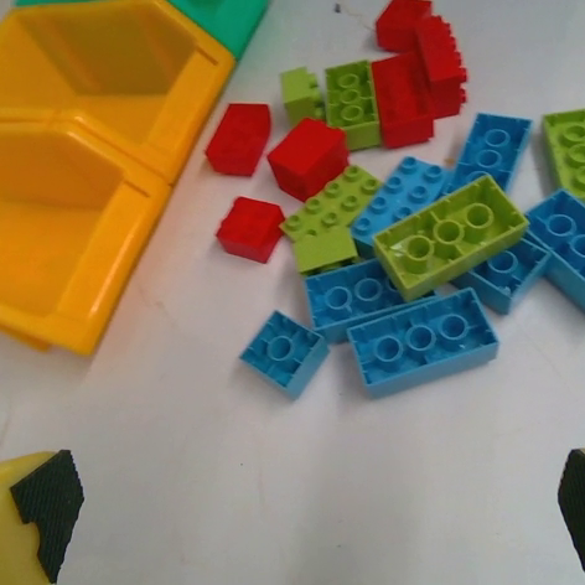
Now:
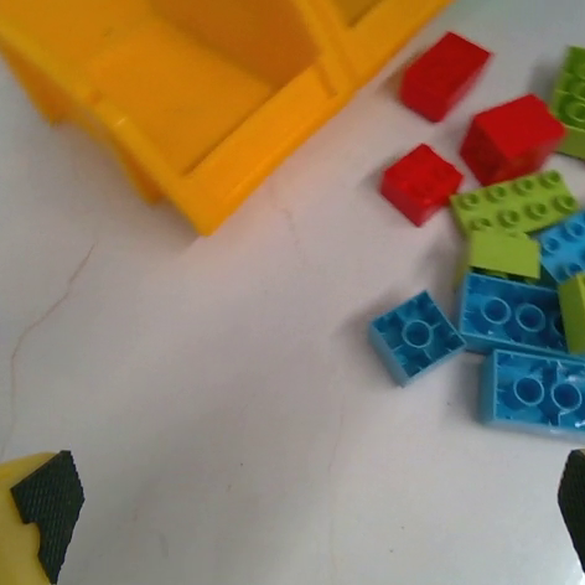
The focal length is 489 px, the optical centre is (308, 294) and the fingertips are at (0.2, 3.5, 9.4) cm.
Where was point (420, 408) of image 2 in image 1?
[320, 410]
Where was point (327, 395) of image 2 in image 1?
[239, 438]
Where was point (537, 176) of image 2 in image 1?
[341, 177]
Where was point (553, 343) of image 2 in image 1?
[397, 301]
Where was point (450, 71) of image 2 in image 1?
[242, 132]
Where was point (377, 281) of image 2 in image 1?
[248, 324]
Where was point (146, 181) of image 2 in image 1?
[23, 334]
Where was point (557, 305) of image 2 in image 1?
[387, 269]
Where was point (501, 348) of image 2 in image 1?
[351, 326]
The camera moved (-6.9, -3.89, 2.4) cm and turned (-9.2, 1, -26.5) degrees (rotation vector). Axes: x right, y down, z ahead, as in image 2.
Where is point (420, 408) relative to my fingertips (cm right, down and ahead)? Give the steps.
In image 1: (320, 410)
Lens distortion: small
Without the rotation = (320, 410) rotated by (9.2, -1, 26.5) degrees = (277, 324)
Disparity in x = 277 − 420 = -143 px
Pixels from centre = 277 − 308 = -31 px
Depth = (focal length × move right − pixels from centre × move ahead) ÷ disparity = (489 × (-6.9) − (-31) × 2.4) ÷ (-143) = (-3374.1 − (-74.4)) ÷ (-143) = -3299.7 ÷ (-143) = 23.1 cm
Right of the camera = (x − centre x) × depth ÷ focal length = (420 − 308) × 23.1 ÷ 489 = 5.3 cm
Down from the camera = (y − centre y) × depth ÷ focal length = (408 − 294) × 23.1 ÷ 489 = 5.4 cm
From the fingertips = (right, down, depth) − fingertips = (5.3, 5.4, 23.1) − (0.2, 3.5, 9.4) = (5.1, 1.9, 13.7) cm
If I closed now, would that point be between the fingertips? no
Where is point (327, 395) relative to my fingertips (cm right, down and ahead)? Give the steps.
In image 1: (239, 438)
Lens distortion: small
Without the rotation = (239, 438) rotated by (9.2, -1, 26.5) degrees = (194, 313)
Disparity in x = 194 − 327 = -133 px
Pixels from centre = 194 − 308 = -114 px
Depth = (focal length × move right − pixels from centre × move ahead) ÷ disparity = (489 × (-6.9) − (-114) × 2.4) ÷ (-133) = (-3374.1 − (-273.6)) ÷ (-133) = -3100.5 ÷ (-133) = 23.3 cm
Right of the camera = (x − centre x) × depth ÷ focal length = (327 − 308) × 23.3 ÷ 489 = 0.9 cm
Down from the camera = (y − centre y) × depth ÷ focal length = (395 − 294) × 23.3 ÷ 489 = 4.8 cm
From the fingertips = (right, down, depth) − fingertips = (0.9, 4.8, 23.3) − (0.2, 3.5, 9.4) = (0.7, 1.3, 13.9) cm
If I closed now, would that point be between the fingertips? no
